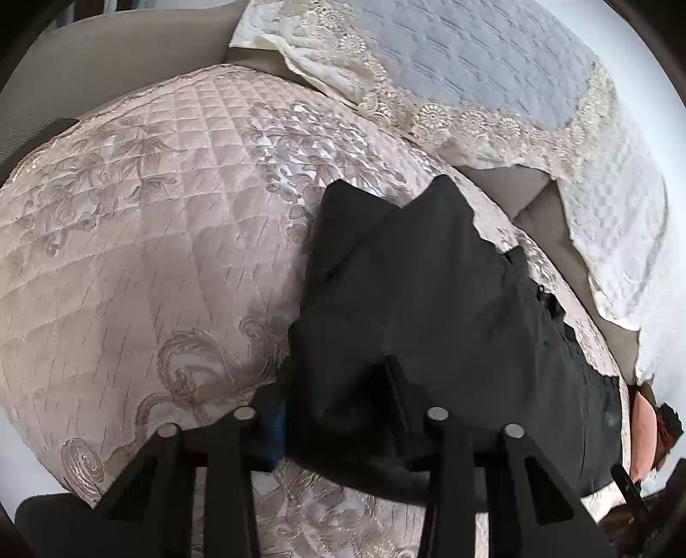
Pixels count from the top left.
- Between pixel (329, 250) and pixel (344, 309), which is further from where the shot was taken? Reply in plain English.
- For pixel (344, 309) versus pixel (329, 250), the deeper object is pixel (329, 250).
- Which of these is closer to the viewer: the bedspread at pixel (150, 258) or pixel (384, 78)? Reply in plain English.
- Of the bedspread at pixel (150, 258) and pixel (384, 78), the lower depth value goes to the bedspread at pixel (150, 258).
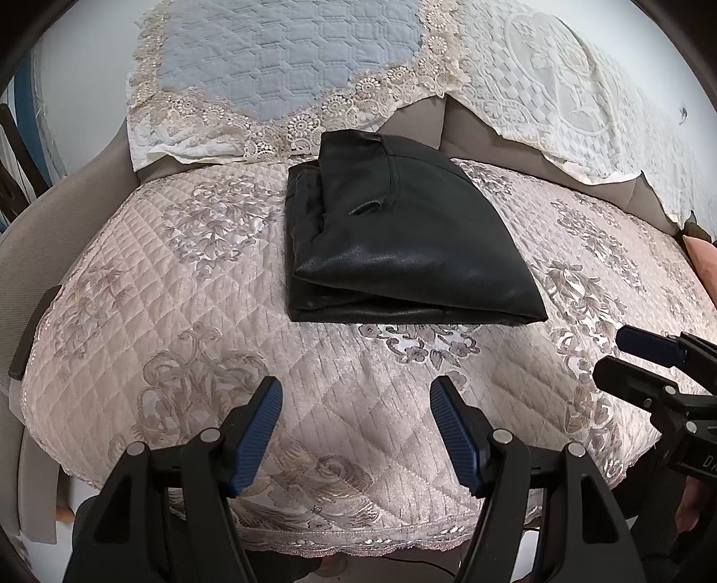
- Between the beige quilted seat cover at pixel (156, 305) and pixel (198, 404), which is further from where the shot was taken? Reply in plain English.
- For pixel (198, 404) versus the beige quilted seat cover at pixel (156, 305), the deeper object is the beige quilted seat cover at pixel (156, 305).
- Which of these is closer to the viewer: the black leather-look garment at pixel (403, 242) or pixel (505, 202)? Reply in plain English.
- Of the black leather-look garment at pixel (403, 242) and pixel (505, 202), the lower depth value goes to the black leather-look garment at pixel (403, 242).
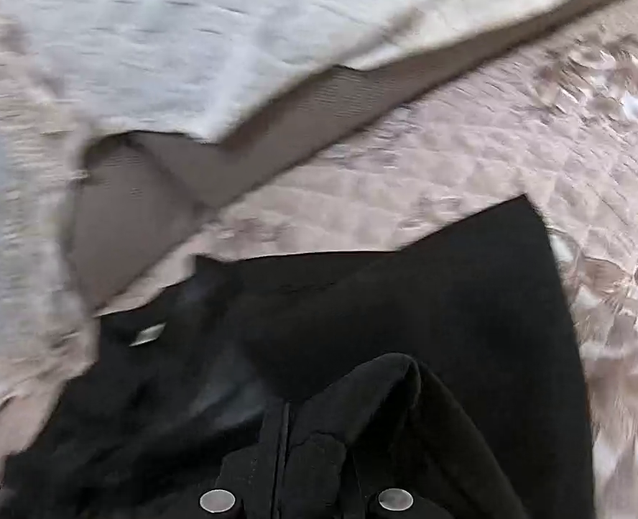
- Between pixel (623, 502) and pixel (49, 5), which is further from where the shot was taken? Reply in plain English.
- For pixel (49, 5) versus pixel (623, 502), the deeper object is pixel (49, 5).
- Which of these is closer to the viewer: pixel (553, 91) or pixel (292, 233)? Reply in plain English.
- Of pixel (553, 91) and pixel (292, 233), the lower depth value goes to pixel (553, 91).
